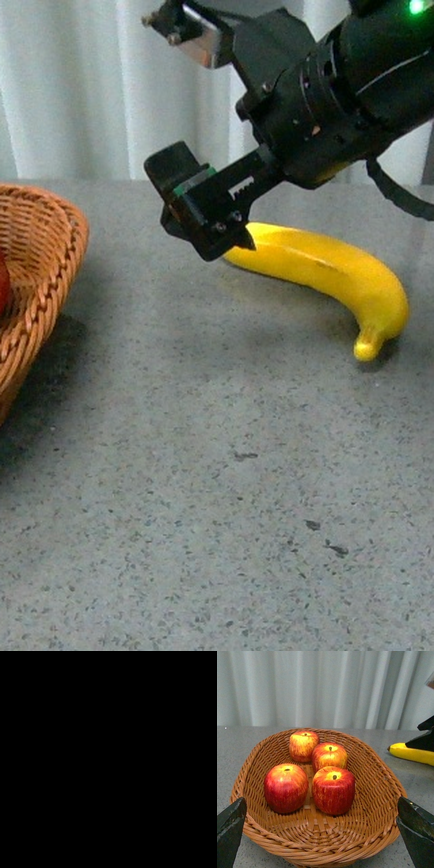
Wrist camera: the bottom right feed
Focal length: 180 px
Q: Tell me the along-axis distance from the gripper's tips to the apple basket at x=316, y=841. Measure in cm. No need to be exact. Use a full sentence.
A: The gripper's remaining advance to be level with the apple basket at x=316, y=841 is 7 cm.
